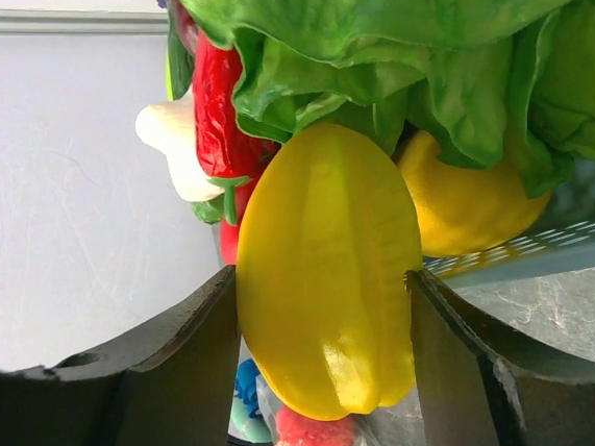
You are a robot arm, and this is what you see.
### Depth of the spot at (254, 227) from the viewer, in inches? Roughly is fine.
Roughly 5 in.

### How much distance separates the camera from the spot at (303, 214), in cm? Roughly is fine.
13 cm.

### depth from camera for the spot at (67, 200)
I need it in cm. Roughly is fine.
It's about 77 cm away.

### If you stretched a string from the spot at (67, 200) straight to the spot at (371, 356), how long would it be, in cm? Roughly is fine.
Estimated: 77 cm.

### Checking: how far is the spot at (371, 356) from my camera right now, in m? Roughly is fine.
Roughly 0.12 m.

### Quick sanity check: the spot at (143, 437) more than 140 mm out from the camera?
no

